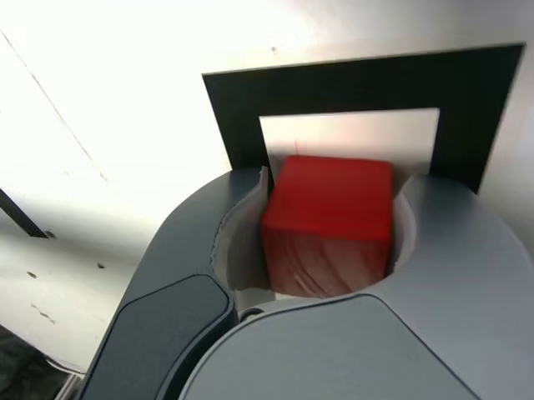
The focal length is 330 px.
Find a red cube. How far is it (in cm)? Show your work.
Position in the image: (327, 221)
Edges: (261, 226), (391, 226)
Span in the image = 391 - 261 = 130 px
Actual span ~ 4.0 cm
Distance = focal length * actual span / span in the image = 330 * 4.0 / 130 = 10.2 cm
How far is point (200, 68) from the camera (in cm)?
11.6
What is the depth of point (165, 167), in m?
0.155
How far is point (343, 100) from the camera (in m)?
0.110
